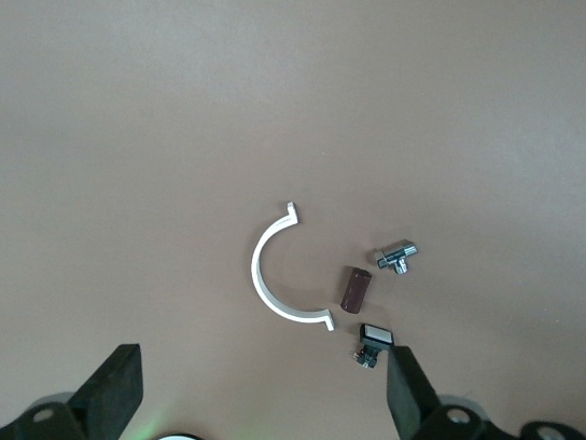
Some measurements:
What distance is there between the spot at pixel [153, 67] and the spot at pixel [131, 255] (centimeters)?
~28.1 centimeters
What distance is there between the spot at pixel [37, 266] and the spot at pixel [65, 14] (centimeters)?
~38.3 centimeters
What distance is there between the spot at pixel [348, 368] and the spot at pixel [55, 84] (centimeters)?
~61.1 centimeters
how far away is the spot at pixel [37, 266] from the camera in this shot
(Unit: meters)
~0.661 meters
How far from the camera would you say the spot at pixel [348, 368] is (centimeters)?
~66.6 centimeters
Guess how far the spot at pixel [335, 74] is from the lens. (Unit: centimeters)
~56.0 centimeters
